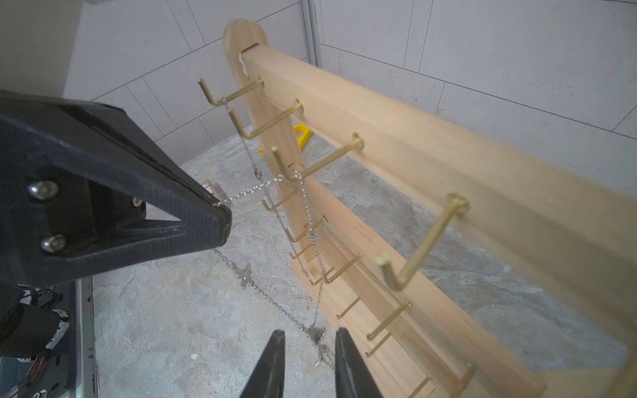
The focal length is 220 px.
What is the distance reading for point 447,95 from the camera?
1.453 ft

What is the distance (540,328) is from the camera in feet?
0.843

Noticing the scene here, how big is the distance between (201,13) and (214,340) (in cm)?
62.3

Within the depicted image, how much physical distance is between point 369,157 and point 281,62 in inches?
2.81

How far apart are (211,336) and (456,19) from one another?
60.3cm

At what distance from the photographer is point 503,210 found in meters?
0.057

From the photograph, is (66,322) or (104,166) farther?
(66,322)

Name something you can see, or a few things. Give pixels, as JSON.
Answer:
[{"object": "necklace", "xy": [312, 234]}]

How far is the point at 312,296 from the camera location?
0.322 m

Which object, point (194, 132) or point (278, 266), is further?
point (194, 132)

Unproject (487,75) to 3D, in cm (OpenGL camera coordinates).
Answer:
(30.0, 21.2, -37.4)

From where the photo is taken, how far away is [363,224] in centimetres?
16.0

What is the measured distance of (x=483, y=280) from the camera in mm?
295

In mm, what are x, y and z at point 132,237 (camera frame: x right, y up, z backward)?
(-88, -12, -111)

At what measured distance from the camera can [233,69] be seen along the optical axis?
14.0cm

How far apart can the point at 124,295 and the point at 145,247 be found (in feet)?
1.290

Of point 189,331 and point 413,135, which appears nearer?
point 413,135

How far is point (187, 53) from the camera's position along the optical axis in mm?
526
